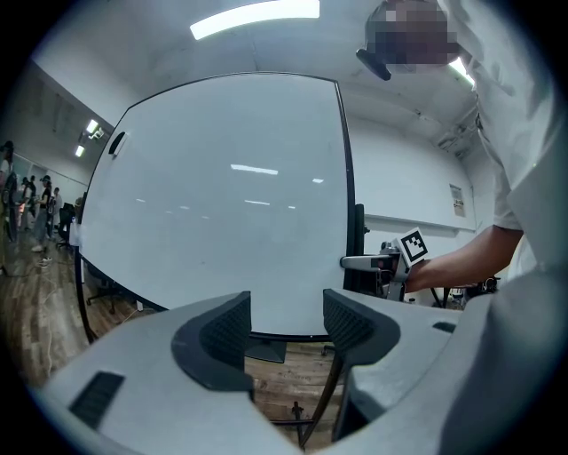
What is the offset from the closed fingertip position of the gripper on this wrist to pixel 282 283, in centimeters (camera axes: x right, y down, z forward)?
(-1.6, 7.1, 17.2)

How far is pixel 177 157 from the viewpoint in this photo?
1.018 feet

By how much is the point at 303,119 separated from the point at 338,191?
239 mm

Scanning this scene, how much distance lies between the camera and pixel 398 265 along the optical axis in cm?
21.3

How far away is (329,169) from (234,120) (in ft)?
1.034

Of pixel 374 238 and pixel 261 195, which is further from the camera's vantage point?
pixel 374 238

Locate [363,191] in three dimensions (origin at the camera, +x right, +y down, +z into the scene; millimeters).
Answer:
(990, -465, 1564)

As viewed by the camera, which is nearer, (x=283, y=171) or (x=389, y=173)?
(x=283, y=171)

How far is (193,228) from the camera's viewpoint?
0.289 metres

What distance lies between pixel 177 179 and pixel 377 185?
79.38 inches

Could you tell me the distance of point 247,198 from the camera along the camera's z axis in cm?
29.8

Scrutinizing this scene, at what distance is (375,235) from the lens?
1.541 metres

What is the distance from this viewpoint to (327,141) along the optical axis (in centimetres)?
31.4

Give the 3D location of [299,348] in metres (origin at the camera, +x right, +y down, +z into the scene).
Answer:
(0.138, 1.290, 1.137)

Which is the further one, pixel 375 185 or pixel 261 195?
pixel 375 185

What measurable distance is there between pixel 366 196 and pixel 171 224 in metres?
1.866

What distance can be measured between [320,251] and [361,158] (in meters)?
1.942

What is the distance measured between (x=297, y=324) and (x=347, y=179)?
1.201 ft

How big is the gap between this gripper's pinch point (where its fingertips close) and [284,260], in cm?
17.8

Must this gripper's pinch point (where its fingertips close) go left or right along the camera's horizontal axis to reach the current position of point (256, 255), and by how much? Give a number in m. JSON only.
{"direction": "left", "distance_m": 0.075}

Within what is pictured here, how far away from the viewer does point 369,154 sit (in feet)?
5.298

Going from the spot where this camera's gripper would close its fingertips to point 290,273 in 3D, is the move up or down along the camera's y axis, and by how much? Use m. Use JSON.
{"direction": "down", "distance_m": 0.047}

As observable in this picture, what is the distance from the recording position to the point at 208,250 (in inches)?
11.17

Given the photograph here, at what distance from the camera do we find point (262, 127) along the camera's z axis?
320 millimetres

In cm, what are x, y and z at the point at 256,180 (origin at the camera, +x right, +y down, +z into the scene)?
(-7.2, -11.0, 30.2)
